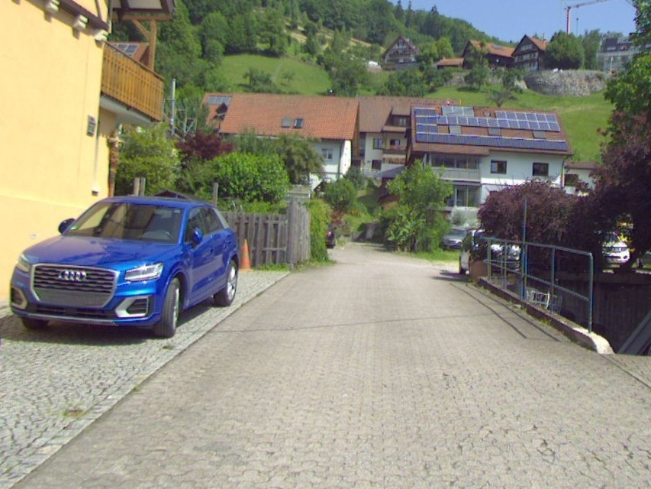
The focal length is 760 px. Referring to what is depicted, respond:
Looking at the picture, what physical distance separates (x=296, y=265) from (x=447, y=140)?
171ft

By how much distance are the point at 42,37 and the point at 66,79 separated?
0.82 metres

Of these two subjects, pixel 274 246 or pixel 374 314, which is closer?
pixel 374 314

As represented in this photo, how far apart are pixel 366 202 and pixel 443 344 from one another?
70169 millimetres

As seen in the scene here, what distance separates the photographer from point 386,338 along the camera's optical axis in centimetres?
897

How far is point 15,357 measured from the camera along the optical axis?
7.55 m

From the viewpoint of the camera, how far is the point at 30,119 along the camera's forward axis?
11.2 metres

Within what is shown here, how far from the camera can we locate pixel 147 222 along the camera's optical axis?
1138cm

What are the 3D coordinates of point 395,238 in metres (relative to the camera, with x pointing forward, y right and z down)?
(41.11, 3.88, -0.29)

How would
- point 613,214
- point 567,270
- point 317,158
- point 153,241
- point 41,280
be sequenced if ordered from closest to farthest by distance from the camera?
1. point 41,280
2. point 153,241
3. point 613,214
4. point 567,270
5. point 317,158

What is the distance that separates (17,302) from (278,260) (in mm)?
11098

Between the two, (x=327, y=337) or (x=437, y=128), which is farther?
(x=437, y=128)

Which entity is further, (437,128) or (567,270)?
(437,128)

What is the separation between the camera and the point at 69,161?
12232mm

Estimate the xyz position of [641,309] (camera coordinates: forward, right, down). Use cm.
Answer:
(1957, 835, 166)

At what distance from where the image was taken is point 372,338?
904 centimetres

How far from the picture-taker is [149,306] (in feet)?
27.2

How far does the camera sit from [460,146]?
69.1 m

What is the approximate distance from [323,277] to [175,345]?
939 cm

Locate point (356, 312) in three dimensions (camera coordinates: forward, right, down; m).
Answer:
(11.33, 0.46, 0.97)

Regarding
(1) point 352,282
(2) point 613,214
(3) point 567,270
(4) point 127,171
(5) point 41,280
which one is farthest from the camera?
(4) point 127,171

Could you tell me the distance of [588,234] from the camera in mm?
19432

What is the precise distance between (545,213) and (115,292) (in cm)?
1389
